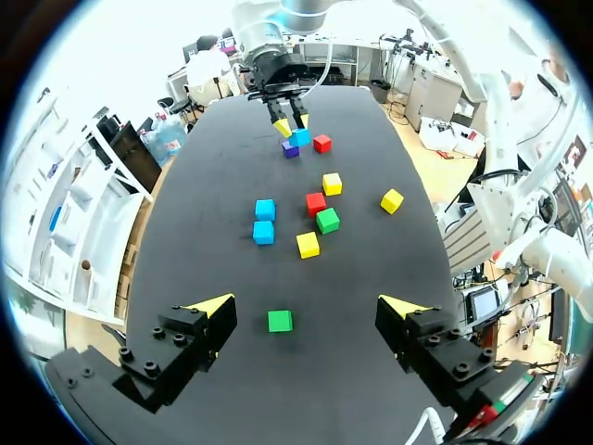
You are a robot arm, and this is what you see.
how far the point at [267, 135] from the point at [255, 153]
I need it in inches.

approximately 3.1 inches

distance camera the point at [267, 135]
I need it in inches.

approximately 19.6 inches

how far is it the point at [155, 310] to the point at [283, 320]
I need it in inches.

approximately 11.0 inches

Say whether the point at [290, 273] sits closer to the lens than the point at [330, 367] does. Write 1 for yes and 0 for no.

0

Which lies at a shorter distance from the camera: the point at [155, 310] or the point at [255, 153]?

the point at [155, 310]

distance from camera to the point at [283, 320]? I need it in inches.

approximately 10.1 inches

